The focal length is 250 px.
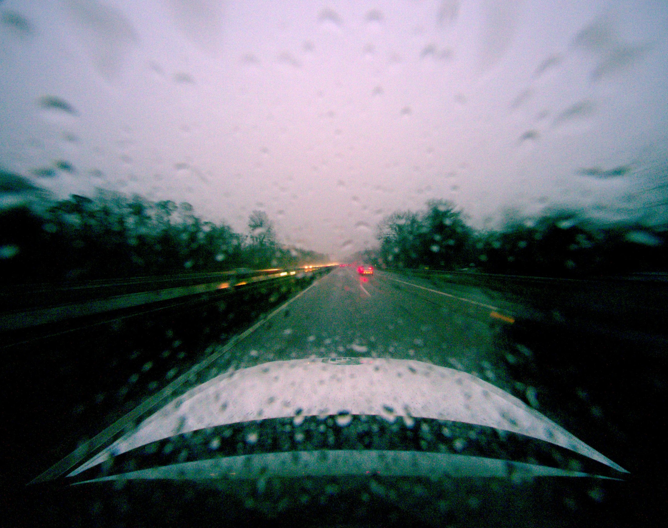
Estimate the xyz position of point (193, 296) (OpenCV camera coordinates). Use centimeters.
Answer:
(-412, 96, 707)

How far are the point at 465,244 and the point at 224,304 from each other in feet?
243

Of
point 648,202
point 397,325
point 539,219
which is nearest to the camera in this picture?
point 397,325

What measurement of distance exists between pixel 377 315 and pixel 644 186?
663 inches

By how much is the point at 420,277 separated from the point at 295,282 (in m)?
18.4

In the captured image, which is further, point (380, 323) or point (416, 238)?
point (416, 238)

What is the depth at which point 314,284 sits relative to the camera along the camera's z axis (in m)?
19.6

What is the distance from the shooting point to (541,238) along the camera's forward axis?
2035cm

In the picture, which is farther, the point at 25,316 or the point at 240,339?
the point at 240,339

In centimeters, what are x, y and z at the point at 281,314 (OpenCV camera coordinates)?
(-173, 155, 749)

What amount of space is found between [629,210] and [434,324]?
16914 mm

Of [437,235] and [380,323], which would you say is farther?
[437,235]

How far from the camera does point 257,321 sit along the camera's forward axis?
668cm

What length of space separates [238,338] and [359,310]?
157 inches

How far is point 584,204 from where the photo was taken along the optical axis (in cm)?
1890

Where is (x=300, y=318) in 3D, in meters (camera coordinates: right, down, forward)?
(-1.06, 1.53, 7.00)

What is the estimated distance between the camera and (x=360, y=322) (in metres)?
6.53

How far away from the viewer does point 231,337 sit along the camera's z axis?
5331 mm

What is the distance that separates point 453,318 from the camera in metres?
6.79

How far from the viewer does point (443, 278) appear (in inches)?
970

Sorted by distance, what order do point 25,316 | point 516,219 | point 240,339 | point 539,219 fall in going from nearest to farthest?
point 25,316 < point 240,339 < point 539,219 < point 516,219

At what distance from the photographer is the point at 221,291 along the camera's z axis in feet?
26.2

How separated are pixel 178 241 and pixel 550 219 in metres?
62.4
